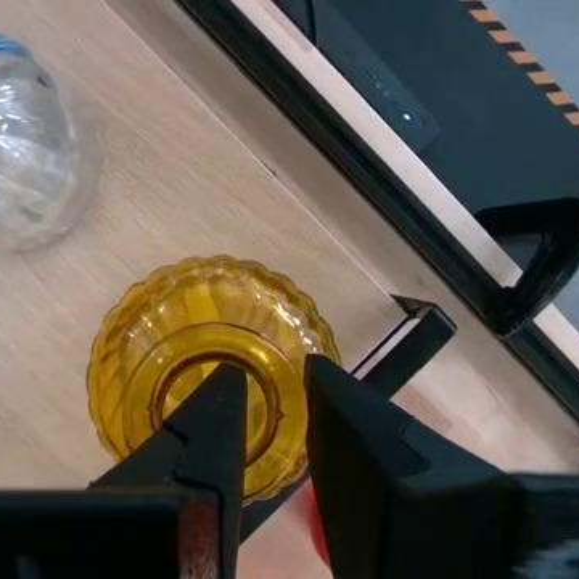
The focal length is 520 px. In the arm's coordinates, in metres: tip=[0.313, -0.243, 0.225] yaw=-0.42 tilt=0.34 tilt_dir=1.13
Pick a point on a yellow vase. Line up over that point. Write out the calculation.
Yellow vase: pixel (216, 311)
Spot straight below the gripper: (275, 379)
Gap right in the picture ≈ -0.013 m
Gap up in the picture ≈ 0.014 m
Picture right, in the arm's axes = (cos(yaw), sin(yaw)) = (cos(-0.42), sin(-0.42)) = (0.913, -0.408)
Picture up, in the arm's axes = (-sin(yaw), cos(yaw)) = (0.408, 0.913)
Move = gap right × picture right + gap up × picture up = -0.013 × (0.913, -0.408) + 0.014 × (0.408, 0.913) = (-0.006, 0.018) m
Target = tip + move = (0.313, -0.243) + (-0.006, 0.018) = (0.307, -0.225) m
Length of the move = √((-0.006)² + 0.018²) = 0.019 m
Already lined up (within 0.02 m)? 0.019 < 0.02, so yes
